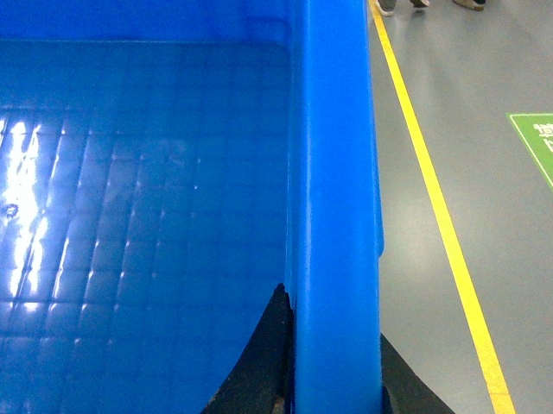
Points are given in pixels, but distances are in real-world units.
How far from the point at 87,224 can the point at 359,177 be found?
0.747ft

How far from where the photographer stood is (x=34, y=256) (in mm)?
236

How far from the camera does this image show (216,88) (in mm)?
265

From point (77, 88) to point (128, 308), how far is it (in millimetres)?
179

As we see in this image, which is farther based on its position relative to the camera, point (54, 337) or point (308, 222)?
point (54, 337)

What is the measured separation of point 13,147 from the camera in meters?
0.26

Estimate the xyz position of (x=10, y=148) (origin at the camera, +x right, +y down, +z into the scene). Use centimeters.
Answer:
(-20.4, -4.9, 25.8)

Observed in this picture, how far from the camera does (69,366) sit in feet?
0.70

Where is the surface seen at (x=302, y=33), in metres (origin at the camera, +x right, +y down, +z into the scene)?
(0.005, -0.044, 0.084)

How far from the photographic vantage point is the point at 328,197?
0.236 feet

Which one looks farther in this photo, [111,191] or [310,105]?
[111,191]

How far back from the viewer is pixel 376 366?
64 mm

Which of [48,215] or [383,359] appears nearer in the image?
[383,359]

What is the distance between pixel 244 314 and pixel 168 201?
0.311 feet

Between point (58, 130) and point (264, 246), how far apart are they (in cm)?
18.4

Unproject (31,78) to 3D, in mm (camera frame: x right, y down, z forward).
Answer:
(-200, -109, 274)

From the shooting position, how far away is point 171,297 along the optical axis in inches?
8.78

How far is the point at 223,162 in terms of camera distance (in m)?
0.25

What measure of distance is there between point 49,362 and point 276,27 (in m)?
0.28

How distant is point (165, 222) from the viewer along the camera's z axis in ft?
0.78

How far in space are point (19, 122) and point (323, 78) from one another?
0.933 feet
